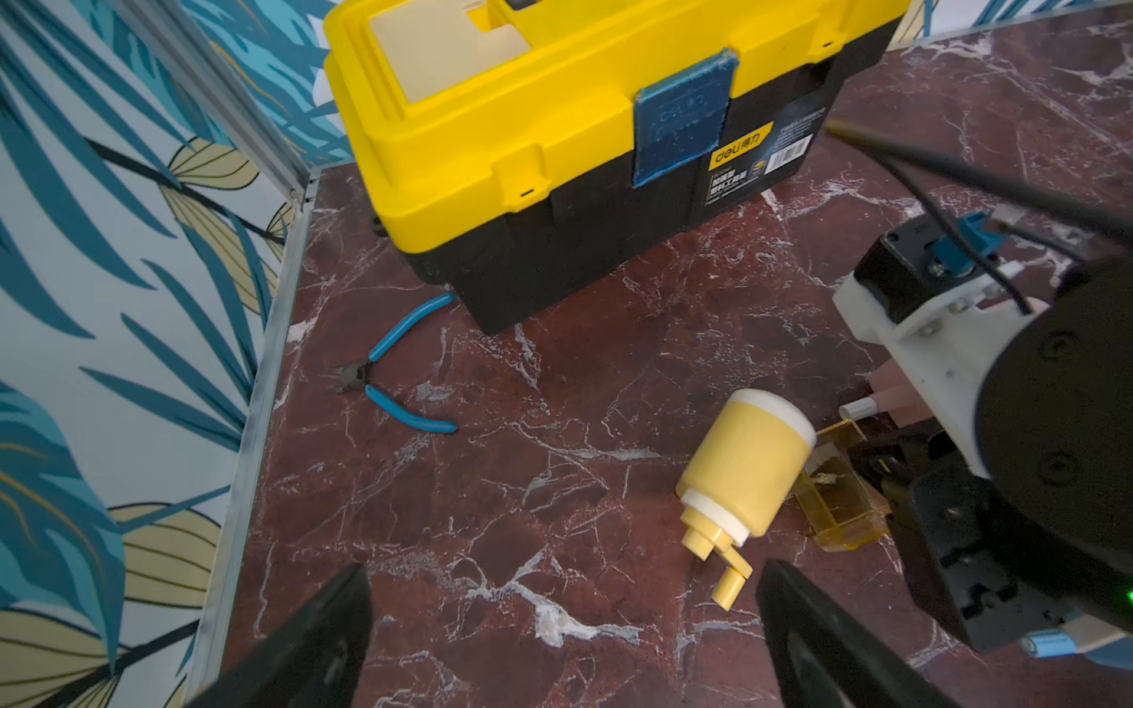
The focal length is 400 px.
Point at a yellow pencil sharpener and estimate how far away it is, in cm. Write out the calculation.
Position in the image: (745, 466)
Edge pixels: (699, 559), (779, 396)
Size in the image = √((779 - 699)² + (559 - 396)²) = 182 px
Real size ≈ 8.7 cm
Depth = focal length · real size / size in the image = 400 · 8.7 / 182 = 19.1 cm
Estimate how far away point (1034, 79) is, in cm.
39.5
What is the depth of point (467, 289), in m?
0.274
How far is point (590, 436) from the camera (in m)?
0.298
